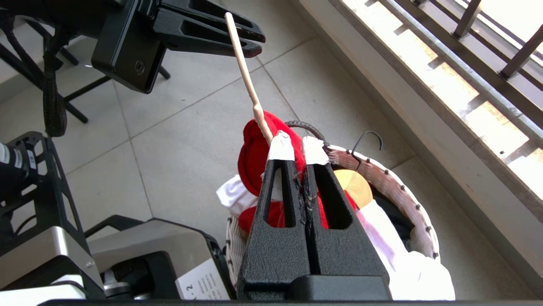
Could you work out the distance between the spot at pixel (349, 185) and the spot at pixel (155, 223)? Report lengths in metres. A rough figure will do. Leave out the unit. 0.48
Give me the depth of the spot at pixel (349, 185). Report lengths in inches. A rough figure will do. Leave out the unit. 19
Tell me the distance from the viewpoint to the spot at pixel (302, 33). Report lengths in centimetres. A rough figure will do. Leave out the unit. 113
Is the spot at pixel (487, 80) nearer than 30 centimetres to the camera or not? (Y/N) N
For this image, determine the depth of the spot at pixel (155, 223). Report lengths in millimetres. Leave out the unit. 667
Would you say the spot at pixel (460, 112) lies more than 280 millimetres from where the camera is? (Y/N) Y
